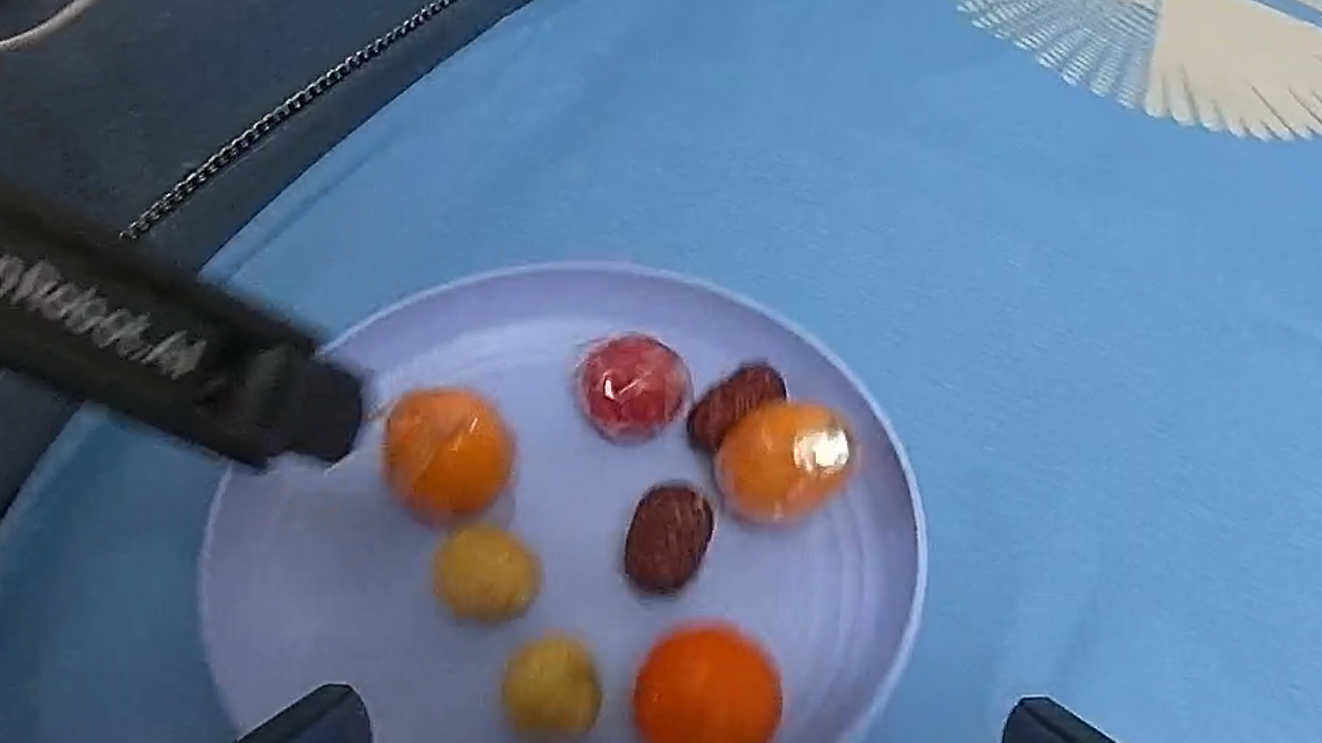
The fan-patterned cloth seen at x=1175, y=0 is the destination. Which way should the lavender plate seen at x=288, y=586 be pushed: left or right?
[1] right
[2] left
Answer:
1
If the robot picked up the fan-patterned cloth seen at x=1175, y=0, which way would it have to carry it in the image to reach the lavender plate seen at x=288, y=586, down or up?
[1] down
[2] up
Answer:
1
to bring the lavender plate seen at x=288, y=586 to the fan-patterned cloth seen at x=1175, y=0, closer to camera or farther from camera?
[1] farther
[2] closer
Answer:
1
